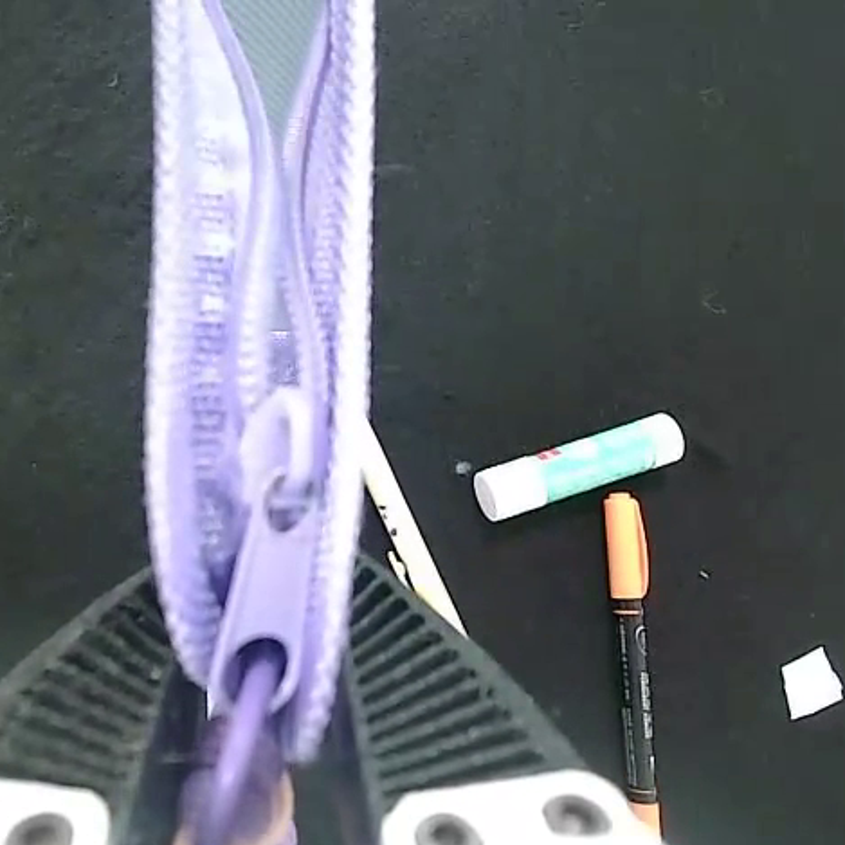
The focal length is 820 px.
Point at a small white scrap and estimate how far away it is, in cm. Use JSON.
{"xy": [809, 681], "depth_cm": 32.1}
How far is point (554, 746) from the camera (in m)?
0.086
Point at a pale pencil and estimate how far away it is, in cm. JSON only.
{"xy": [406, 530], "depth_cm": 31.1}
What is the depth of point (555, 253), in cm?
33.9
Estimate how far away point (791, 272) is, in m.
0.349
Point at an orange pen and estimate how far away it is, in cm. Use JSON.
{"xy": [626, 631], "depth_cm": 31.3}
